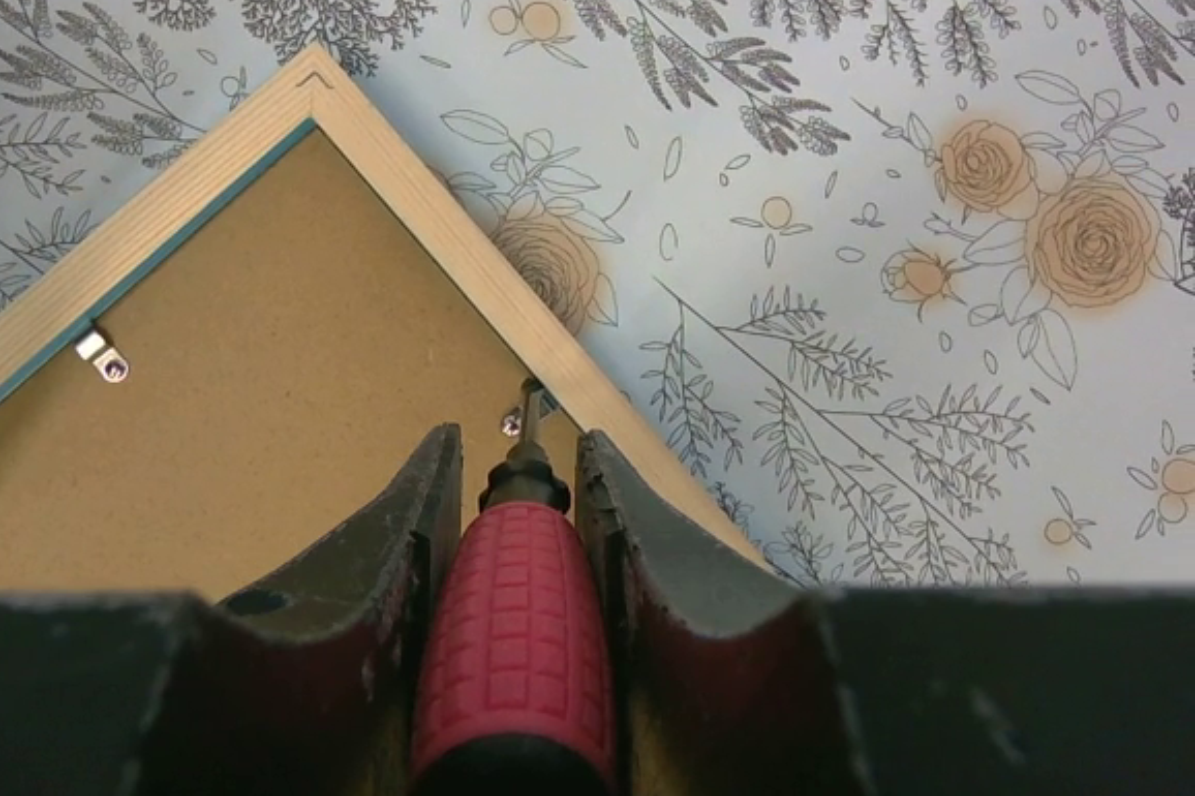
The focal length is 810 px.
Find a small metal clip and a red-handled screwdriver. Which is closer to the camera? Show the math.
Small metal clip: pixel (94, 348), depth ≈ 22.5 cm
Red-handled screwdriver: pixel (513, 753), depth ≈ 8.0 cm
Comparison: 8.0 < 22.5
Closer: red-handled screwdriver
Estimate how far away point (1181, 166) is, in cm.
24.4
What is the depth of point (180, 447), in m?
0.228
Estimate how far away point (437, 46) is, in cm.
23.5
